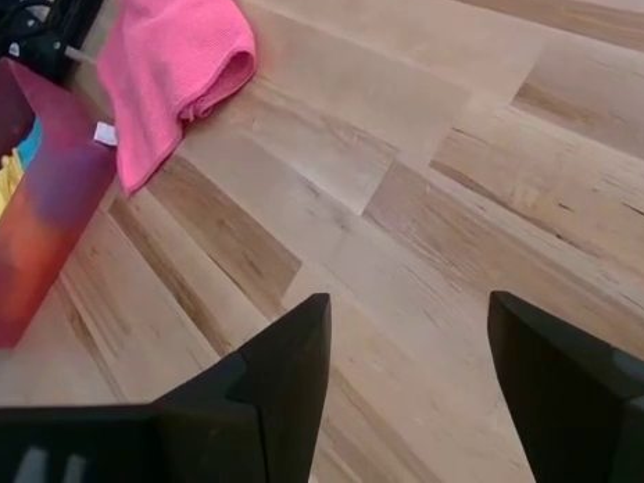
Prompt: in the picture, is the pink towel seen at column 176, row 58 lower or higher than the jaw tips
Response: Higher

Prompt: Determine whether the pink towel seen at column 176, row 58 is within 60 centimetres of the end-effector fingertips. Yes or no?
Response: Yes

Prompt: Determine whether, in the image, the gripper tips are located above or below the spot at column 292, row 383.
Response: Above

